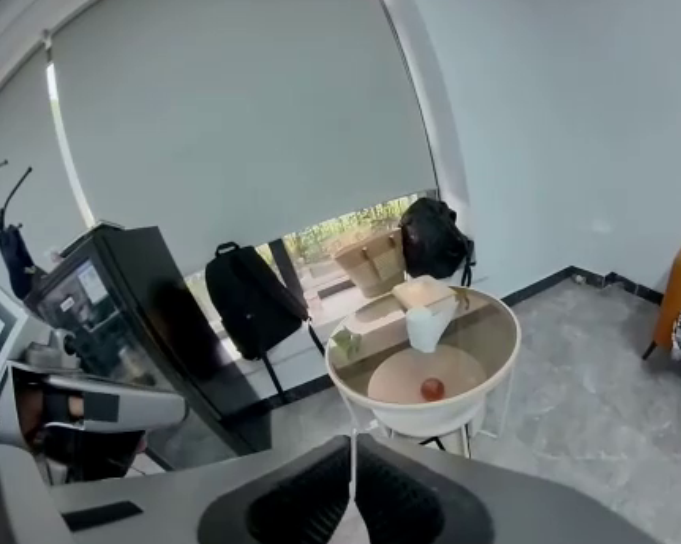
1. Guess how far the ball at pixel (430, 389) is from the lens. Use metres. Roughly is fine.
The camera is 0.70 m from the ball at pixel (430, 389).
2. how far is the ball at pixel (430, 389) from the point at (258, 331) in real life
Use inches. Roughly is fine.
They're about 30 in apart.
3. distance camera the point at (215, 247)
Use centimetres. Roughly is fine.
117 cm from the camera.
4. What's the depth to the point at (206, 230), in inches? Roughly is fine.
Approximately 45 in.
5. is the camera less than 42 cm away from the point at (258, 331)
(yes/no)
No.
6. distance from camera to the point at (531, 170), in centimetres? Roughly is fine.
Roughly 121 cm.
